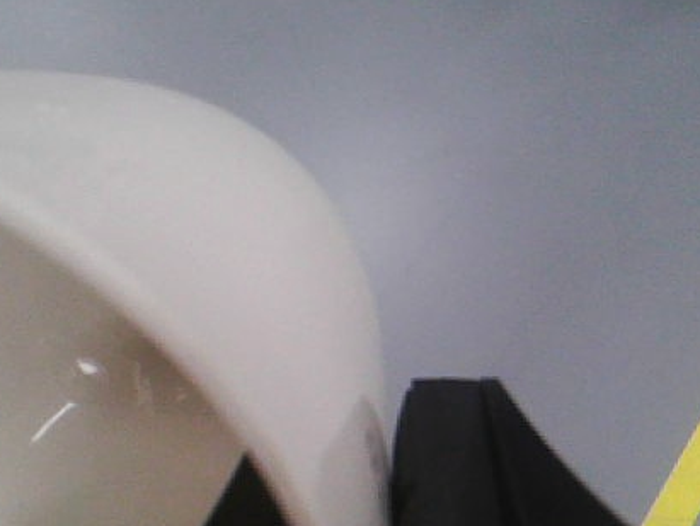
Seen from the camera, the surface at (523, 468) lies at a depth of 4 in.
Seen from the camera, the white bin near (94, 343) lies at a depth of 6 in.
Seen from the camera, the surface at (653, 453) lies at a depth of 48 in.
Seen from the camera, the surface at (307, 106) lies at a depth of 61 in.
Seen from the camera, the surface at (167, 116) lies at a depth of 5 in.
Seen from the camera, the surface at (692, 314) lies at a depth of 52 in.
